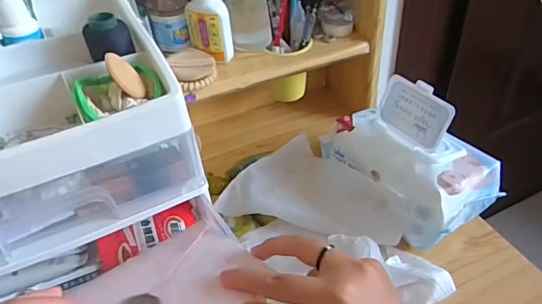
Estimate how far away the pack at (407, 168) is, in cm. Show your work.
Opposite edges: (368, 109), (470, 221)
Real size ≈ 16.4 cm
Apparent size = √((470 - 368)² + (221 - 109)²) = 151 px
Focal length ≈ 440 px
Distance from the camera = focal length · real size / apparent size = 440 · 16.4 / 151 = 47.8 cm
